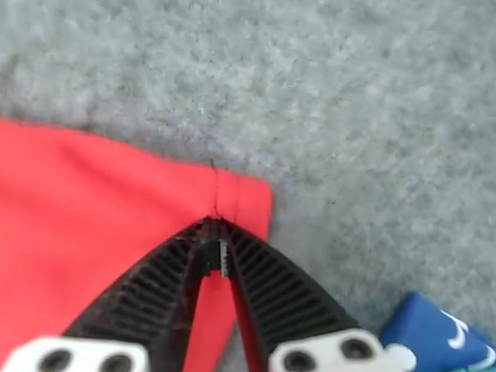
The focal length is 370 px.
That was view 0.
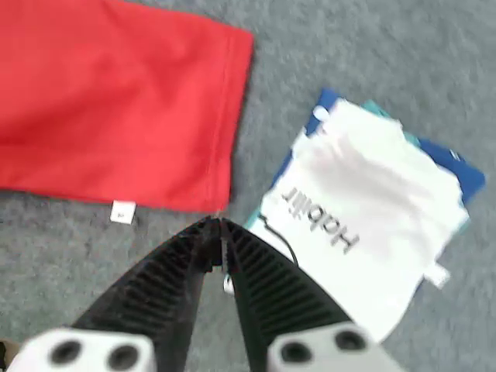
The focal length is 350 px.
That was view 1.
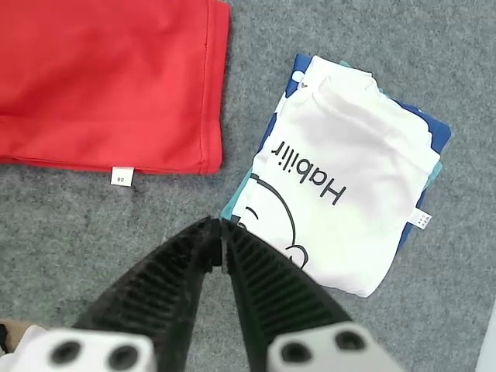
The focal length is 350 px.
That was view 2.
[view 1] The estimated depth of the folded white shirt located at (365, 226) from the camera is 269 mm.
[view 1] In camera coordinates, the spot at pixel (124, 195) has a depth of 256 mm.
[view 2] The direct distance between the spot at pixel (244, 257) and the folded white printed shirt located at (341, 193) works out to 199 mm.
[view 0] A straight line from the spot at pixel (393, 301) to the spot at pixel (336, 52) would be 99 mm long.
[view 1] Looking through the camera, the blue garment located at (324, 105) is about 284 mm away.
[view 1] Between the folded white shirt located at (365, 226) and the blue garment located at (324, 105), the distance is 100 mm.
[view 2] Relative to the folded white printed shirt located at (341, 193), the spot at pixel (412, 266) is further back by 96 mm.
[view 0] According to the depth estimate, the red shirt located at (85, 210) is 114 mm from the camera.
